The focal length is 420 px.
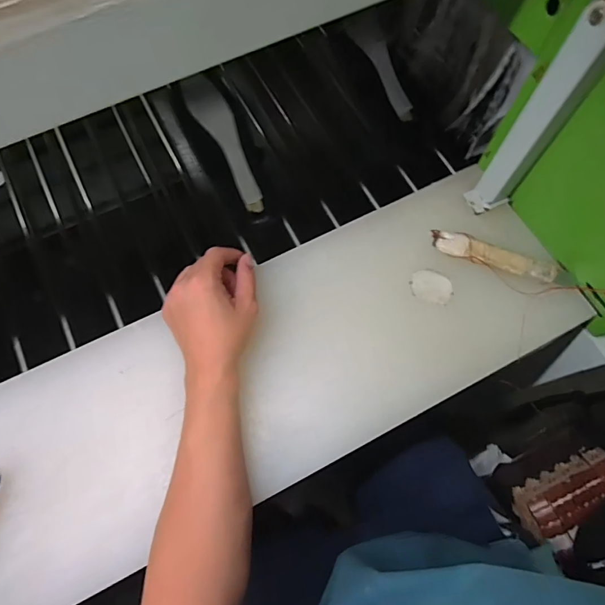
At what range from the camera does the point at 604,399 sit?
739 mm

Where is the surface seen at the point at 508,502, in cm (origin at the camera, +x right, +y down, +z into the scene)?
(31.9, 31.0, 64.4)

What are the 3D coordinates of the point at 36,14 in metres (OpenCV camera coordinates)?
(-0.140, -0.151, 0.225)

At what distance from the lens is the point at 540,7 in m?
0.390

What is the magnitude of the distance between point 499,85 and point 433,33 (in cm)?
11.3

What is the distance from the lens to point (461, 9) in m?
0.507

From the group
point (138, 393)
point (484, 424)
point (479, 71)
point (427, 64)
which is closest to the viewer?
point (138, 393)

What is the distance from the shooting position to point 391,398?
460 mm

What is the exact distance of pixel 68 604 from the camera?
38.9cm

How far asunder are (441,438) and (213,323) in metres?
0.392

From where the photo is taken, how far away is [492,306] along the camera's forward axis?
486 millimetres

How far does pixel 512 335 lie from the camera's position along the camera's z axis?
47.5 centimetres

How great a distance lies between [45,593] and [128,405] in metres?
0.187

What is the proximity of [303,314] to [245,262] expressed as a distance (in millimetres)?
88

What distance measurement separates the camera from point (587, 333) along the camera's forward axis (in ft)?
1.674

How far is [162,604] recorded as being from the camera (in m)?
0.331

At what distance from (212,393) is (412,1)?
0.556 meters

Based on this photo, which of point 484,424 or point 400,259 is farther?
point 484,424

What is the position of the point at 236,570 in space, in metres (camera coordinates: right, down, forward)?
(-0.057, 0.234, 0.358)

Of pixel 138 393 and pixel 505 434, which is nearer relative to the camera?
pixel 138 393

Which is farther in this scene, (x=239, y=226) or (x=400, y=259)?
(x=239, y=226)

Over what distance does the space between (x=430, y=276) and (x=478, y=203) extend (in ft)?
0.402

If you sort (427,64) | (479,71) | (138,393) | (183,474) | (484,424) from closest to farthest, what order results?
(183,474), (138,393), (479,71), (427,64), (484,424)
